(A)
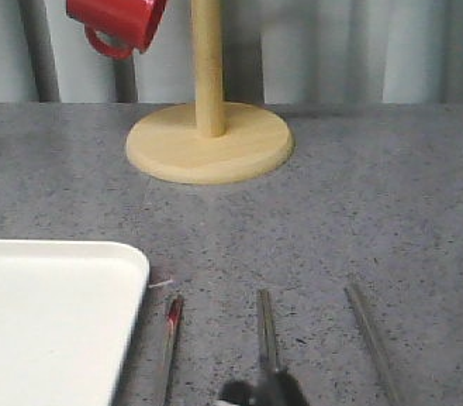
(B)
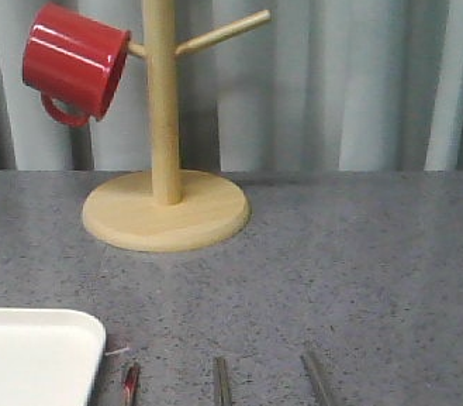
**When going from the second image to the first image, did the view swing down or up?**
down

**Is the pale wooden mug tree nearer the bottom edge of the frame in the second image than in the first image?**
yes

